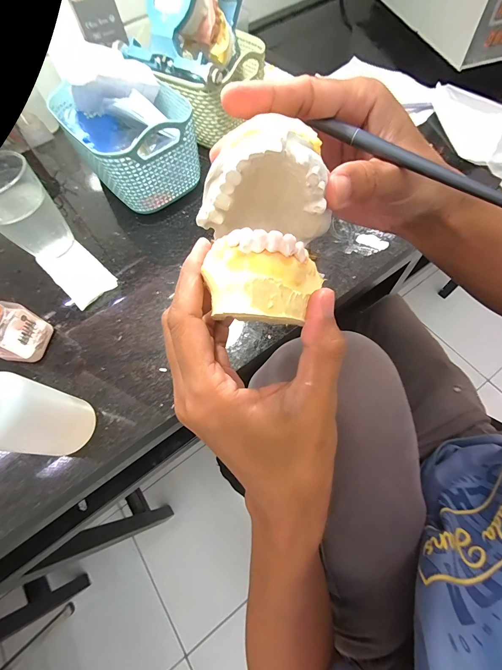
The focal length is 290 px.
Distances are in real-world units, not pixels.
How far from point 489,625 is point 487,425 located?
360 mm

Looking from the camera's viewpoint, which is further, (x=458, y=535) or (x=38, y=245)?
(x=38, y=245)

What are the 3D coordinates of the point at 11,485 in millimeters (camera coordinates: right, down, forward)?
(-201, 126, 246)

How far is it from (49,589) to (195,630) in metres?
0.398

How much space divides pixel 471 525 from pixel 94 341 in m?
0.392

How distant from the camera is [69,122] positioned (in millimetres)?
345

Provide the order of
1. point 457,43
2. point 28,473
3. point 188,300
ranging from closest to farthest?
point 188,300 → point 28,473 → point 457,43

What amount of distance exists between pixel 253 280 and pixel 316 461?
9.4 centimetres

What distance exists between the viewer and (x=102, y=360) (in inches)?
11.16

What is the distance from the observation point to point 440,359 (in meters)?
0.509

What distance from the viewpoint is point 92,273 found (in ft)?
1.077

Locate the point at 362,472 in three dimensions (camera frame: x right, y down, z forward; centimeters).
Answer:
(7.3, 9.0, 19.1)

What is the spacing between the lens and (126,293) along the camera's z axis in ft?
1.035

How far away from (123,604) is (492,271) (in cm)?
126.7

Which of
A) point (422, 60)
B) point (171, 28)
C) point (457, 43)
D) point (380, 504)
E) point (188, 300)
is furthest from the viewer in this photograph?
point (422, 60)

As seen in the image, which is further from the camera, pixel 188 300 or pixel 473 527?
pixel 473 527

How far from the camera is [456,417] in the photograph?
1.517 ft

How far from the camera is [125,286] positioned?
1.048 ft

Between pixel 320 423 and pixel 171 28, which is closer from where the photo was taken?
pixel 320 423

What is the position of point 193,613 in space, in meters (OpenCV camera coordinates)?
(-0.161, 0.782, 0.822)

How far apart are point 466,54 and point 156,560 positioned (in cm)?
129.8

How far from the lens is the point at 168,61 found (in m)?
0.331

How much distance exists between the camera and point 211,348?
0.139m
